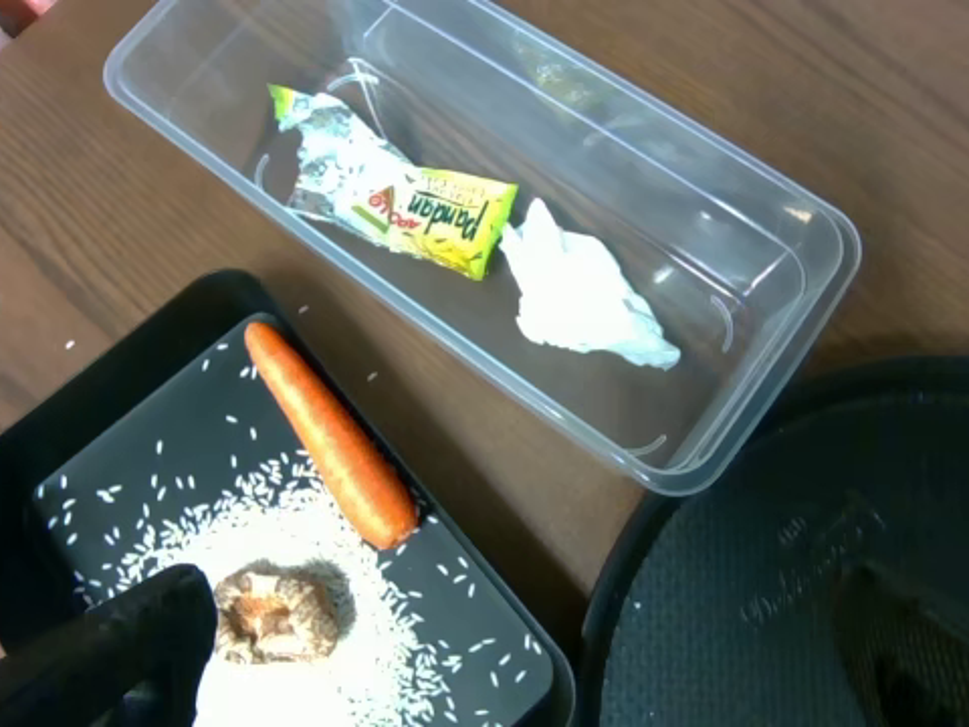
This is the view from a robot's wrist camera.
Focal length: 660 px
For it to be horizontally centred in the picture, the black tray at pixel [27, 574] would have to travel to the right.
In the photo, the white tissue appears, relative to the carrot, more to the right.
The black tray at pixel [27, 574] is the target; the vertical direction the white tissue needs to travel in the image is down.
